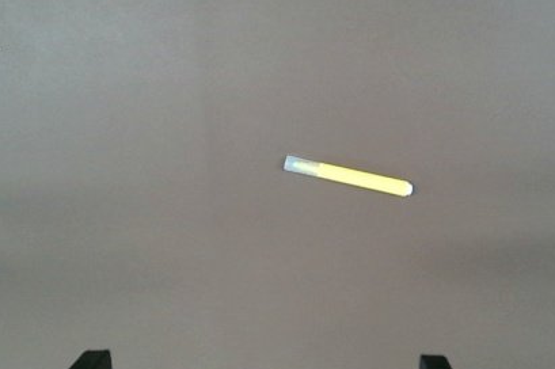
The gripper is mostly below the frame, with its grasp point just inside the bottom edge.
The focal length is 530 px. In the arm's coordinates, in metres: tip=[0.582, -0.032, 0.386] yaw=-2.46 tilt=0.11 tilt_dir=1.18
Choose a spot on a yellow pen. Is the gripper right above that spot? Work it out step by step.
Yellow pen: at (346, 177)
Going straight down, the gripper lands at: (326, 170)
Gap right in the picture ≈ 0.021 m
Gap up in the picture ≈ -0.006 m
Picture right, in the arm's axes = (cos(yaw), sin(yaw)) = (cos(-2.46), sin(-2.46)) = (-0.777, -0.630)
Picture up, in the arm's axes = (-sin(yaw), cos(yaw)) = (0.630, -0.777)
Move = gap right * picture right + gap up * picture up = 0.021 * (-0.777, -0.630) + (-0.006) * (0.630, -0.777) = (-0.020, -0.009) m
New position = tip + move = (0.582, -0.032) + (-0.020, -0.009) = (0.562, -0.041) m
Distance to move = sqrt((-0.020)^2 + (-0.009)^2) = 0.022 m
Lined up (within 0.02 m)? 0.022 >= 0.02, so no
